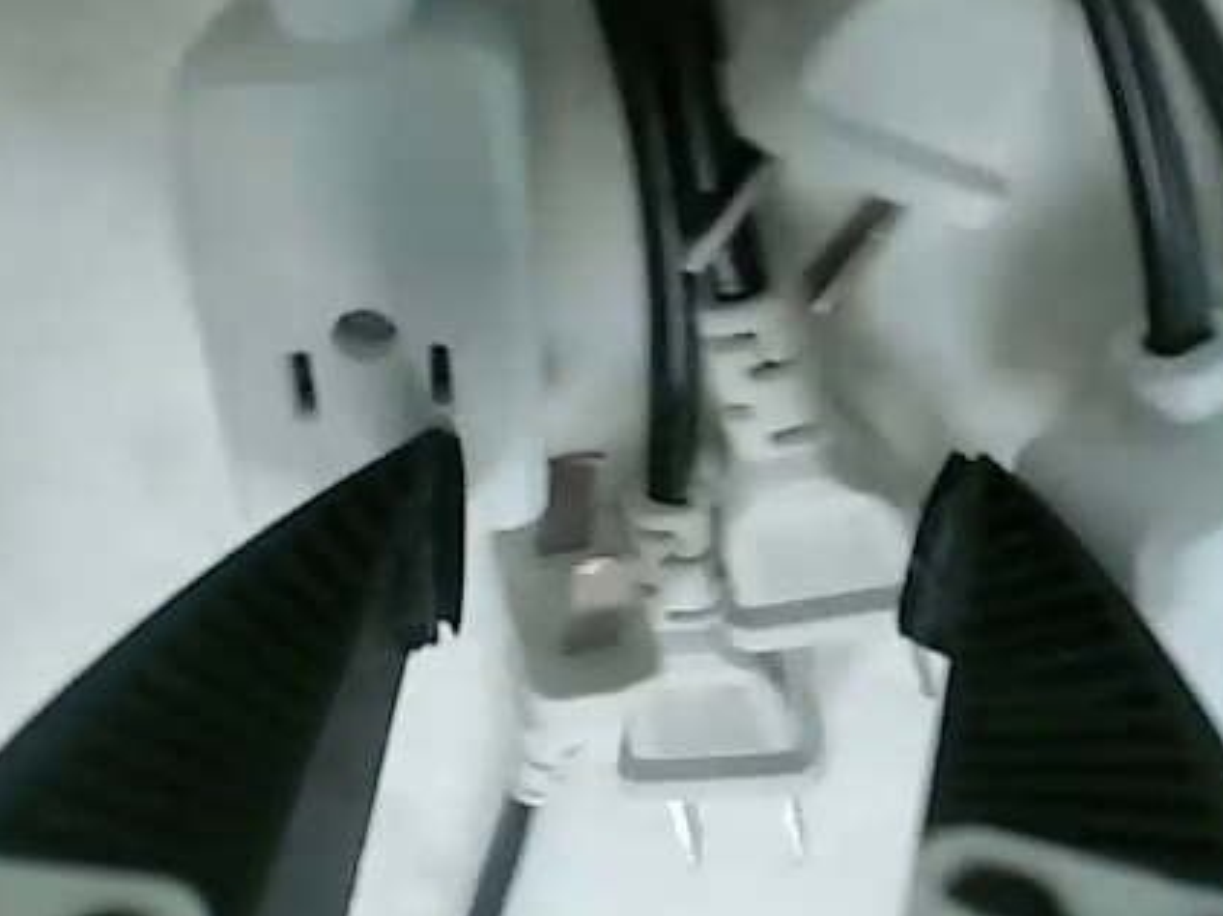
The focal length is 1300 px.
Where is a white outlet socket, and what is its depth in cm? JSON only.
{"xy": [357, 247], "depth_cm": 10.8}
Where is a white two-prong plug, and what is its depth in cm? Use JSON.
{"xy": [743, 702], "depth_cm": 14.1}
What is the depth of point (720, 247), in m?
0.116
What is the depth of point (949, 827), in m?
0.082
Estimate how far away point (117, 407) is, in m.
0.143
